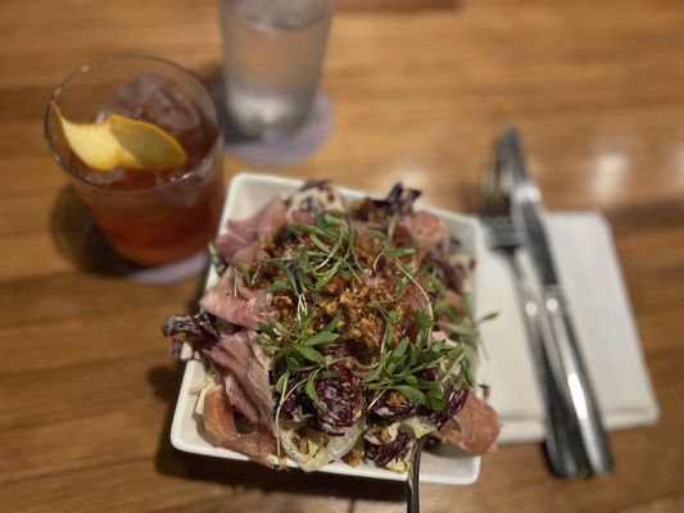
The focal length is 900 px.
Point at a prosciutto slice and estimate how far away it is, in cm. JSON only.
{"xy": [245, 376], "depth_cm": 40.8}
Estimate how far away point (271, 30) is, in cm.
49.8
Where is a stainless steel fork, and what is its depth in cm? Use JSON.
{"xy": [537, 330], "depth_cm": 51.7}
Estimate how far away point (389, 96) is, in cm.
60.7
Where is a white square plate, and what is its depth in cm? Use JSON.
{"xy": [194, 371], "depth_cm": 42.4}
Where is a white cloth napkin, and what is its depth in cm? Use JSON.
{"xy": [590, 326], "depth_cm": 53.7}
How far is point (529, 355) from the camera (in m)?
0.509
